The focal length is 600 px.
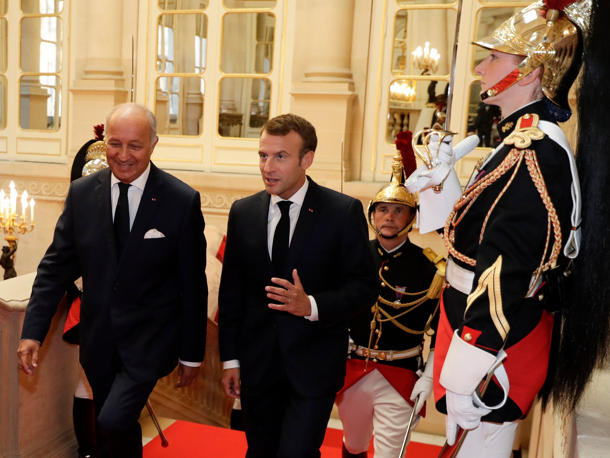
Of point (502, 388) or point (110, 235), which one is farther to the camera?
point (110, 235)

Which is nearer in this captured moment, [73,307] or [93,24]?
[73,307]

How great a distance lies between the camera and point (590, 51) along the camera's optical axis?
1598 mm

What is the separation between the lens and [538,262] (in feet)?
5.15

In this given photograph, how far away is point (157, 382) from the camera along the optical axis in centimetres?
340

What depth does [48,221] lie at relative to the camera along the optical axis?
618 cm

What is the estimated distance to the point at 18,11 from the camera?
6402mm

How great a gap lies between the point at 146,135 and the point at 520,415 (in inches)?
61.7

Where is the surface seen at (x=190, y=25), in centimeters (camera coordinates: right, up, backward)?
(-113, 201, -593)

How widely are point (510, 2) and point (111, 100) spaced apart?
148 inches

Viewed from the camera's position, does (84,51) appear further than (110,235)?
Yes

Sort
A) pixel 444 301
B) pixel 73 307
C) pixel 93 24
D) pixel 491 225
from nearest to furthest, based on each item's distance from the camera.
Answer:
pixel 491 225, pixel 444 301, pixel 73 307, pixel 93 24

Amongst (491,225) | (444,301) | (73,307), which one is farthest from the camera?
(73,307)

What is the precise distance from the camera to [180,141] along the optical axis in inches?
236

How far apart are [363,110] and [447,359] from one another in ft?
13.3

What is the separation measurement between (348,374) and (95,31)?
4.61 m

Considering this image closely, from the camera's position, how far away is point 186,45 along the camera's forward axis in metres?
5.97

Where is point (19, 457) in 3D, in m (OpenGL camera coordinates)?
(-1.23, -0.98, -2.59)

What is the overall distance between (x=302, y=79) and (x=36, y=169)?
9.59 feet

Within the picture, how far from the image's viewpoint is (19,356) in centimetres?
218

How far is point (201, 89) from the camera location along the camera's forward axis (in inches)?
235

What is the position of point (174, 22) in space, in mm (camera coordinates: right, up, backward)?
(-1300, 2054, -5956)

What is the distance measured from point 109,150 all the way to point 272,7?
13.0 feet
